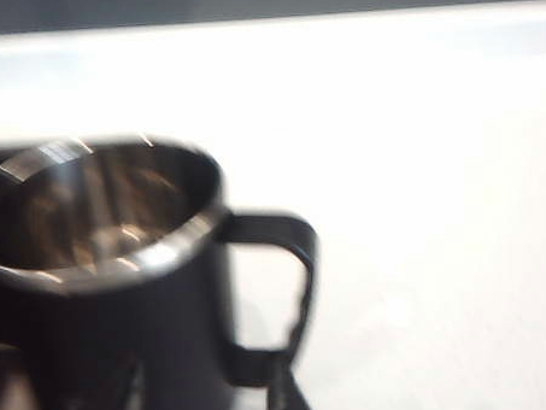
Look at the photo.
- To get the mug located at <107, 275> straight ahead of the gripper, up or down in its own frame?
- Down.
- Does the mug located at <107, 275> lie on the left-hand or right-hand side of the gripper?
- Left.
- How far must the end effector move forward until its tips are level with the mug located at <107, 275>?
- 55 millimeters.
